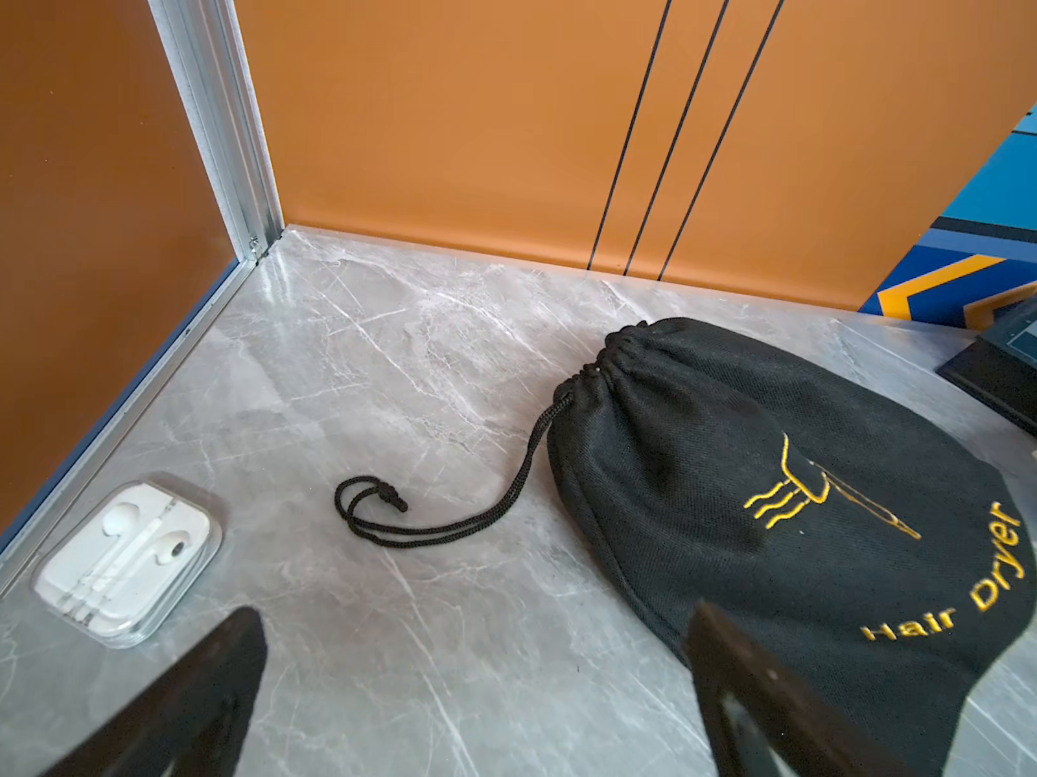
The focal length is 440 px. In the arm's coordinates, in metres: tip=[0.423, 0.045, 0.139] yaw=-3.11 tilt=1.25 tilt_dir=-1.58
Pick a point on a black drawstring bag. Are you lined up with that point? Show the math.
Black drawstring bag: at (778, 504)
Where the gripper would land, going straight down: (448, 729)
Error right in the picture ≈ 0.126 m
Error up in the picture ≈ 0.059 m
Picture right, in the arm's axes = (cos(yaw), sin(yaw)) = (cos(-3.11), sin(-3.11)) = (-1.000, -0.032)
Picture up, in the arm's axes = (-sin(yaw), cos(yaw)) = (0.032, -1.000)
Move = error right × picture right + error up × picture up = 0.126 × (-1.000, -0.032) + 0.059 × (0.032, -1.000) = (-0.124, -0.063) m
Goal = tip + move = (0.423, 0.045) + (-0.124, -0.063) = (0.299, -0.018) m
Distance to move = √((-0.124)² + (-0.063)²) = 0.139 m
Lined up (within 0.02 m)? 0.139 ≥ 0.02, so no
